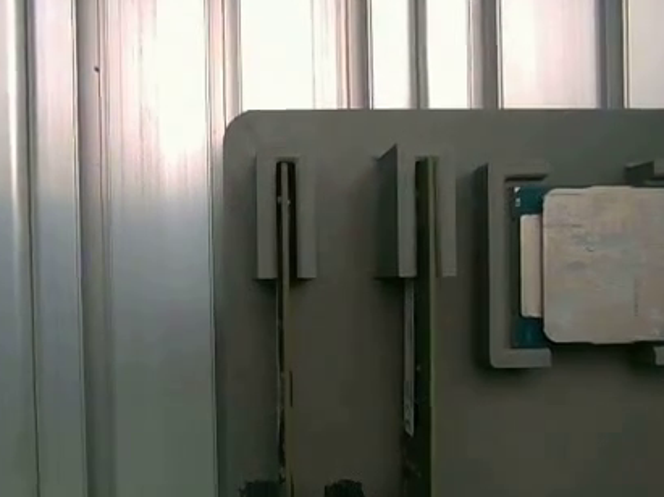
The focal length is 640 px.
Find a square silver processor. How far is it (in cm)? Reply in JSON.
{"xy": [613, 241], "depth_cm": 17.4}
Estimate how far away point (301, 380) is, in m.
0.19
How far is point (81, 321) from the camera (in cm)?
19.2
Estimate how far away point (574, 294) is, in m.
0.17
